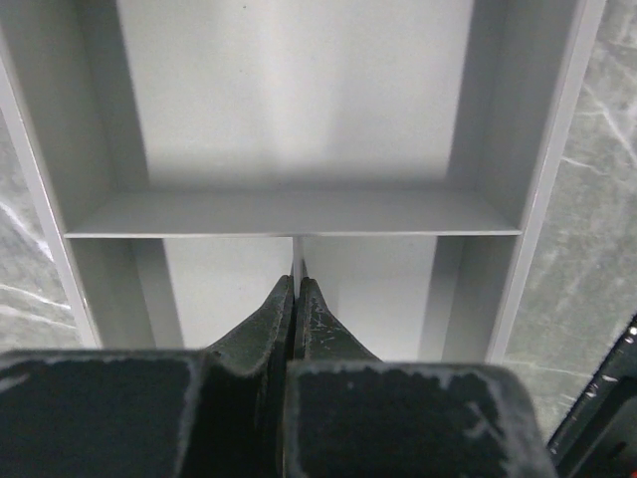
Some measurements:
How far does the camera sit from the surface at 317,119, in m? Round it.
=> 0.14m
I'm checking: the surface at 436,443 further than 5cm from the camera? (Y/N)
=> N
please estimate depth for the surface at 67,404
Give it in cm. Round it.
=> 3cm
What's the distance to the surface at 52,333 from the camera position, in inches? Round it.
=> 7in
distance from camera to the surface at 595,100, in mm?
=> 138mm
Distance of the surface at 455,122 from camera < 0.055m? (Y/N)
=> N
